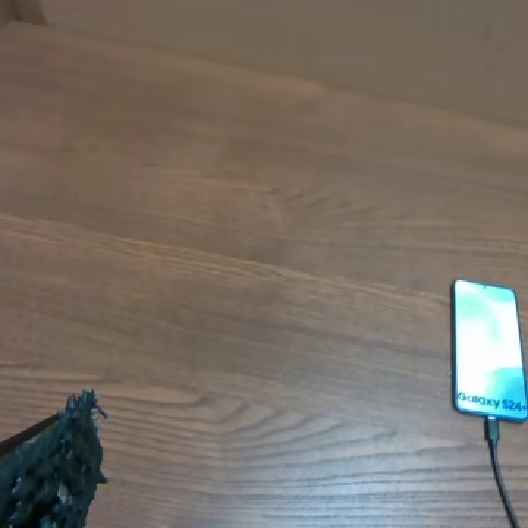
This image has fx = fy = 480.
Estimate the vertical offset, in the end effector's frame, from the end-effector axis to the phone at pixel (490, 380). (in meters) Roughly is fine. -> down by 0.25
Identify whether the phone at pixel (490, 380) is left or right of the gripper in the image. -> right
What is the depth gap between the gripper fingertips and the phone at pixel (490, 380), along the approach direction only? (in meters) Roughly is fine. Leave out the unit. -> 0.31
